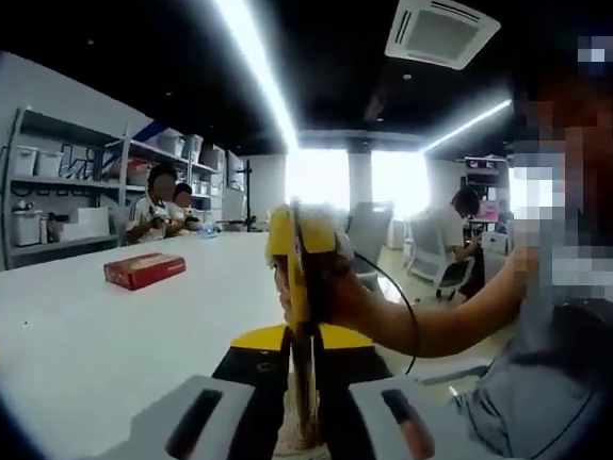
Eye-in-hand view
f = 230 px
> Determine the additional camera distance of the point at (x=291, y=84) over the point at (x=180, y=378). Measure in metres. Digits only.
2.68
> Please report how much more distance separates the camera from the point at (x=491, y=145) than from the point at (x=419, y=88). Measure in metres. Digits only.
1.20
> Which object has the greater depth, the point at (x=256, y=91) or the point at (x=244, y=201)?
point at (x=256, y=91)
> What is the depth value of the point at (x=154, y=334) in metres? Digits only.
0.28
